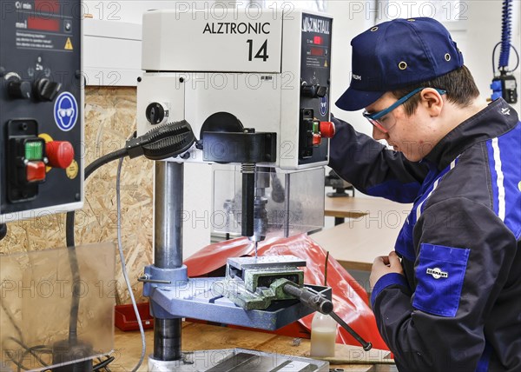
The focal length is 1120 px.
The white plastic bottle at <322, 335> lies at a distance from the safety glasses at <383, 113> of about fifty-five centimetres.
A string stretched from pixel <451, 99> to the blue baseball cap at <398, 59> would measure fourteen centimetres.
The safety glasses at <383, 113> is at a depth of two hundred twenty-nine centimetres.
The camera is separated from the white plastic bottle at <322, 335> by two hundred fifty-three centimetres.
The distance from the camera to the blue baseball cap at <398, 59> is two hundred twenty-five centimetres.
